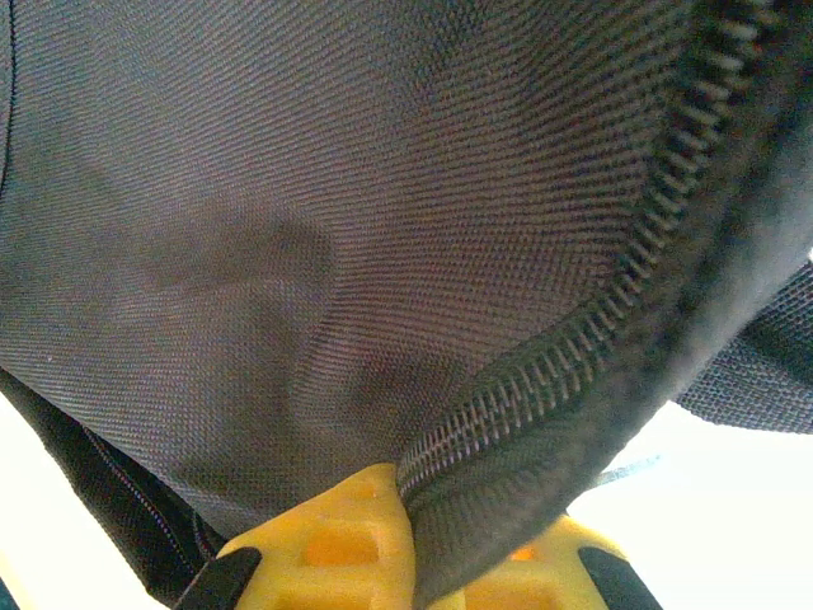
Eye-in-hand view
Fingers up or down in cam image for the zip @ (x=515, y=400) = Up
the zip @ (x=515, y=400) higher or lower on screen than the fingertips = Higher
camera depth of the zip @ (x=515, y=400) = 0.074 m
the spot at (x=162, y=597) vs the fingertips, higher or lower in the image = Lower
